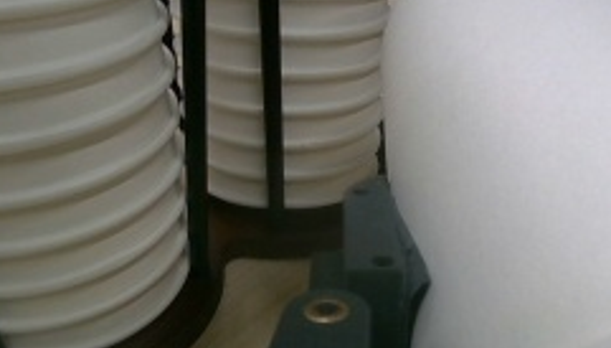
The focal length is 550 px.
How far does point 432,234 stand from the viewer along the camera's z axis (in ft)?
0.274

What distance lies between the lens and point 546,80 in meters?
0.078

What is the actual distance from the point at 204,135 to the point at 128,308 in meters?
0.057

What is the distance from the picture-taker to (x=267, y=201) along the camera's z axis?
21.5 centimetres

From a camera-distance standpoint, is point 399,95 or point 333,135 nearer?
point 399,95

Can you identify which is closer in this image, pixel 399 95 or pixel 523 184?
pixel 523 184

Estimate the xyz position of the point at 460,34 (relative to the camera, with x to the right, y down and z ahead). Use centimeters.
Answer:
(2.8, -2.5, 9.8)

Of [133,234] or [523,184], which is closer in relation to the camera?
[523,184]

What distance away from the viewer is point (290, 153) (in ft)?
0.684

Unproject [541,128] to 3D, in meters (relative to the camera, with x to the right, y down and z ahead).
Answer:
(0.032, -0.006, 0.073)

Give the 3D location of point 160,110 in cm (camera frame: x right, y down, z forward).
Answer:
(-4.0, -1.8, 15.8)

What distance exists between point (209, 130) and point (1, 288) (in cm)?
8.9

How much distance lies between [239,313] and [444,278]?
0.441 feet

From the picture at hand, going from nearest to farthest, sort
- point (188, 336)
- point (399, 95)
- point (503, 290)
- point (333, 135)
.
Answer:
1. point (503, 290)
2. point (399, 95)
3. point (188, 336)
4. point (333, 135)

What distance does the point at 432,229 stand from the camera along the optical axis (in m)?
0.084

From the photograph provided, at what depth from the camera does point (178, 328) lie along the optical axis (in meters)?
0.180

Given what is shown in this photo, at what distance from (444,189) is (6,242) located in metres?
0.111

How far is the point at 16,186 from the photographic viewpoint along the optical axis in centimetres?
13.4

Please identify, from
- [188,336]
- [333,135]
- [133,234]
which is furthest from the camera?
[333,135]

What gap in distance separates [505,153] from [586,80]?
1.5 centimetres

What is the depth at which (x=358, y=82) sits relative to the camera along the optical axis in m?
0.208

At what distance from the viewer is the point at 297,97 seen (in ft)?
0.651
